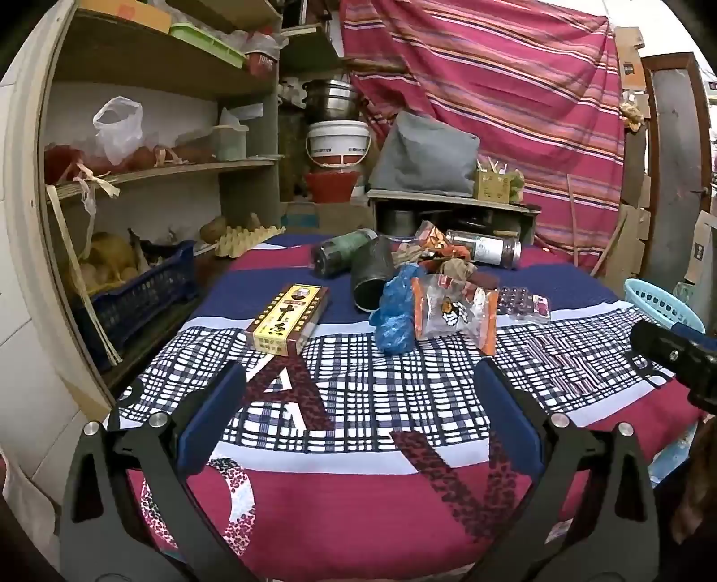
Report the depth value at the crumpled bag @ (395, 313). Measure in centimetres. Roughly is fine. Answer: 26 cm.
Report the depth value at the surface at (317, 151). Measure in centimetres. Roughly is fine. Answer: 115 cm.
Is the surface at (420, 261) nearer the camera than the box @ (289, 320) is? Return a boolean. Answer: False
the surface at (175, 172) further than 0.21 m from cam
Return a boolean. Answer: True
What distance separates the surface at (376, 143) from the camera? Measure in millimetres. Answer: 1307 mm.
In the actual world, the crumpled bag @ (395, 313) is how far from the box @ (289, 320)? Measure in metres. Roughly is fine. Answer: 0.11 m.
